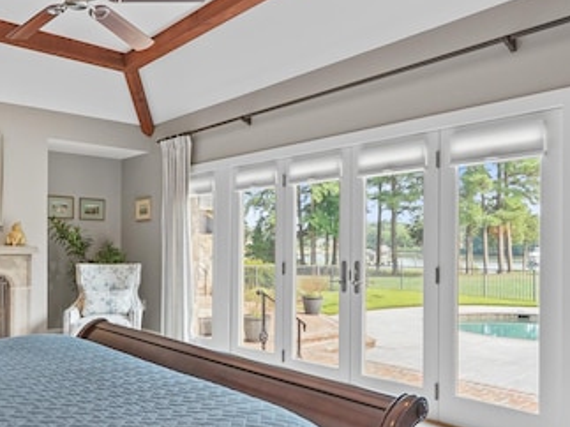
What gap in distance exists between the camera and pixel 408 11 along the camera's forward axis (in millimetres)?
3635

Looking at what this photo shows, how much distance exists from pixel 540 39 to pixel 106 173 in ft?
16.6

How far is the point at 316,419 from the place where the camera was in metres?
1.48

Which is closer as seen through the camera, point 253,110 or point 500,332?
point 500,332

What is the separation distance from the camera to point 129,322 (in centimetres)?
540

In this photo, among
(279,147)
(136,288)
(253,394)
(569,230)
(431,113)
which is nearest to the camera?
(253,394)

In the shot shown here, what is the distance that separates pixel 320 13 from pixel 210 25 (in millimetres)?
909

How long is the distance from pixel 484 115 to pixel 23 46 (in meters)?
3.88

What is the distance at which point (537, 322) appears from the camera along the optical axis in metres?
3.22

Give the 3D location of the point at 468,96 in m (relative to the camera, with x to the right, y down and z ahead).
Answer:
(1.15, -0.74, 3.49)

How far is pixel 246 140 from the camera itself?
16.5 ft

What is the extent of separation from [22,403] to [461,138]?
3.05 meters

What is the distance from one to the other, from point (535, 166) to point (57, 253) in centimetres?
508

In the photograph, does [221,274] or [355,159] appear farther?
[221,274]

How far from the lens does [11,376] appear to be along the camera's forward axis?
1615 millimetres

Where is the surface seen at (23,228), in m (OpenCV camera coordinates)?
(-2.71, 0.16, 5.02)

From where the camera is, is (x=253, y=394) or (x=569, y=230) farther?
(x=569, y=230)

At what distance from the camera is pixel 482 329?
344 centimetres

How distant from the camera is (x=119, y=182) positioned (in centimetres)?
662

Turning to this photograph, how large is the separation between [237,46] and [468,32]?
75.5 inches

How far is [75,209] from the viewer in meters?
6.21

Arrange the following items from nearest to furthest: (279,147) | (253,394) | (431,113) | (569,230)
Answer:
(253,394), (569,230), (431,113), (279,147)

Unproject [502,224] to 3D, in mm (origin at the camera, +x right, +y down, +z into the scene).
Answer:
(1339, 84, 3409)
